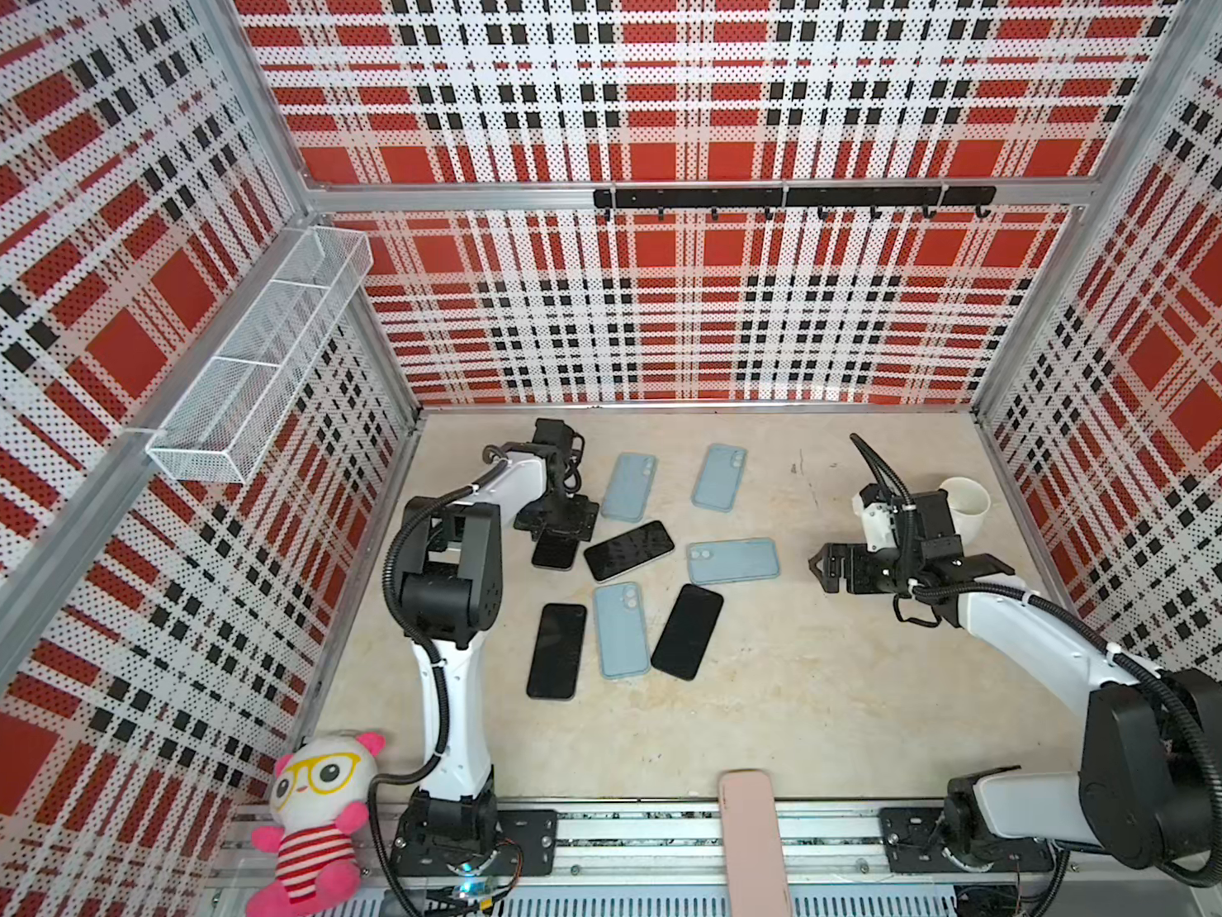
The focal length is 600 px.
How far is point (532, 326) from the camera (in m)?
1.14
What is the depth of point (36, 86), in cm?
54.6
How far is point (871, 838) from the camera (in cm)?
75.9
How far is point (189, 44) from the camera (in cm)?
71.7
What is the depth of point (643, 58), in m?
0.78
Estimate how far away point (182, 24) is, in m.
0.71
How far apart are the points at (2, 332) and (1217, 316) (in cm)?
125.7
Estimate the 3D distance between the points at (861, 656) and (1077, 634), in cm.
42.1
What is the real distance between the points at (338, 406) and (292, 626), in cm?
36.5
